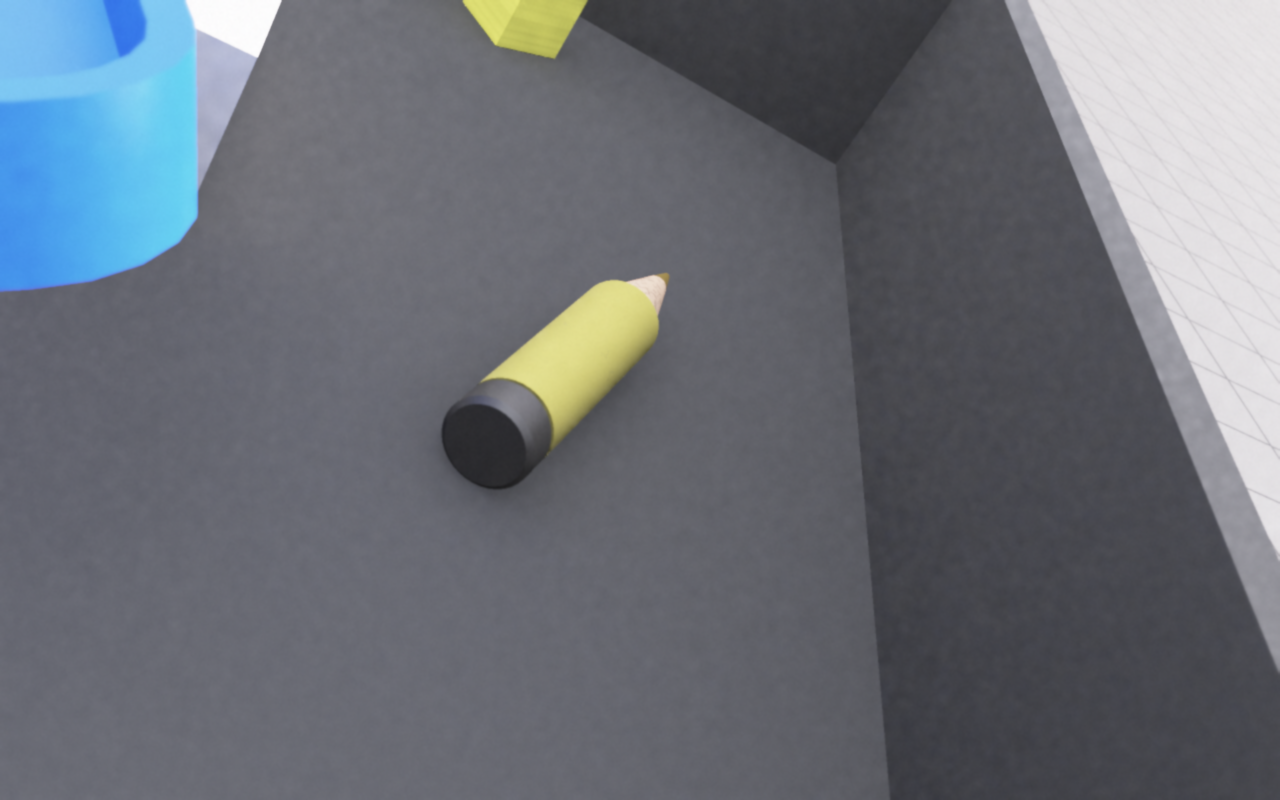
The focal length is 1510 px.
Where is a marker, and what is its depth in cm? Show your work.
Position in the image: (552, 382)
Edges: (533, 337), (592, 407)
Span in the image = √((592 − 533)² + (407 − 337)²) = 92 px
Actual span ≈ 1.6 cm
Depth = focal length × actual span / span in the image = 1510 × 1.6 / 92 = 26.3 cm
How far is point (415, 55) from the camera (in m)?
0.349
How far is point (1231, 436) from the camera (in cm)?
45.3
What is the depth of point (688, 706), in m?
0.228
